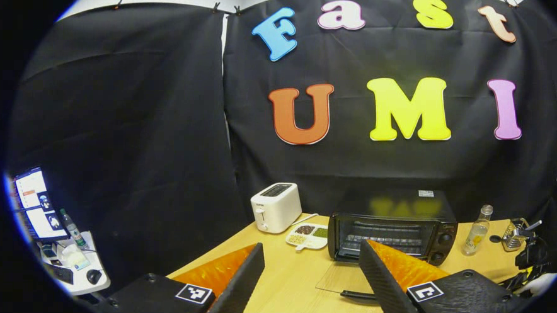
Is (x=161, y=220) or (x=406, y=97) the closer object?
(x=406, y=97)

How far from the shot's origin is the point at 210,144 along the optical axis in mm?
885

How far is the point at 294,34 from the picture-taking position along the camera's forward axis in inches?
30.72

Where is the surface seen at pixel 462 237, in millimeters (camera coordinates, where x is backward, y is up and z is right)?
(-402, -305, 591)

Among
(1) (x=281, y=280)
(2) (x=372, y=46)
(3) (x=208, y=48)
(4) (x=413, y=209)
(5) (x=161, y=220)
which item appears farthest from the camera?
(3) (x=208, y=48)

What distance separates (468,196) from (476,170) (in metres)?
0.129

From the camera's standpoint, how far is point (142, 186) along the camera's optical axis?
2.189 ft

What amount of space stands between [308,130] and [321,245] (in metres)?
0.511

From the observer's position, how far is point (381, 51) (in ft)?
2.041

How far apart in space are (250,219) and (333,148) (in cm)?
62.9

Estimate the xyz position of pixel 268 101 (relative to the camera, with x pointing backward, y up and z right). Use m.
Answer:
(-0.898, 0.289, -0.051)

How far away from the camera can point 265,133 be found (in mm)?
914

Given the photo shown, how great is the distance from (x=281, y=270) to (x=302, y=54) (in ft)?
3.082

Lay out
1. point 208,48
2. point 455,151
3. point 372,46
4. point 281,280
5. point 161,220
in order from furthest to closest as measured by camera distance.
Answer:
1. point 208,48
2. point 161,220
3. point 372,46
4. point 455,151
5. point 281,280

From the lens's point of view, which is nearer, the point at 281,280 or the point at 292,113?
the point at 281,280

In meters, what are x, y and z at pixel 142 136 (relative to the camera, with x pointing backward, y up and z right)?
(-0.666, 0.093, -0.549)

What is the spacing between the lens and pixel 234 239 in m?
0.668

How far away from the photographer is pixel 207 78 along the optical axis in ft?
2.819

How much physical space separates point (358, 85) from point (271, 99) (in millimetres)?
387

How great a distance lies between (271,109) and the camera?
35.50 inches

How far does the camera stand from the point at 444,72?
51.0 cm

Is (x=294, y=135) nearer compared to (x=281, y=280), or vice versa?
(x=281, y=280)

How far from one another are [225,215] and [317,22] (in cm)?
113.2
